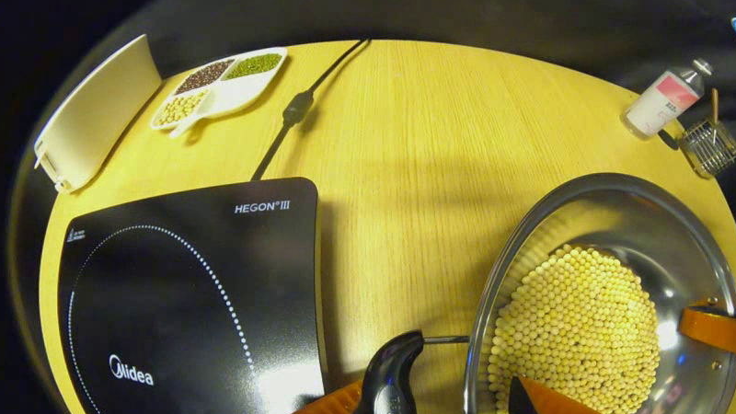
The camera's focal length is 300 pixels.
I want to know how far the surface at (x=327, y=216) is from the camera. (in cm) A rough figure will do. Use a full sentence.
The surface at (x=327, y=216) lies at roughly 21 cm from the camera.
How far off is the surface at (x=584, y=340) from whoever took this picture? (in cm) A rough figure will do. Use a full sentence.
Measured from the camera, the surface at (x=584, y=340) is 14 cm away.
In this picture, how far from the camera is the surface at (x=633, y=203)? (in cm) A rough figure will do. Use a full sentence.
The picture puts the surface at (x=633, y=203) at a depth of 14 cm.
How far away does the surface at (x=500, y=274) sit from the point where this was shot? (in cm) A rough figure will do. Use a full sentence.
From the viewpoint of this photo, the surface at (x=500, y=274) is 12 cm away.
Along the viewing direction, how far away is the surface at (x=498, y=200)? (in cm) A rough figure will do. Use a full sentence.
The distance between the camera and the surface at (x=498, y=200) comes out to 22 cm.
Find the distance between the surface at (x=498, y=200) and the surface at (x=584, y=340). (in cm) A rough figure will do. Use a full sentence.
From the surface at (x=498, y=200) to the surface at (x=584, y=340) it is 14 cm.
Determine whether the surface at (x=617, y=306) is positioned at a distance of less than 6 cm from the camera. Reply YES or NO.
NO
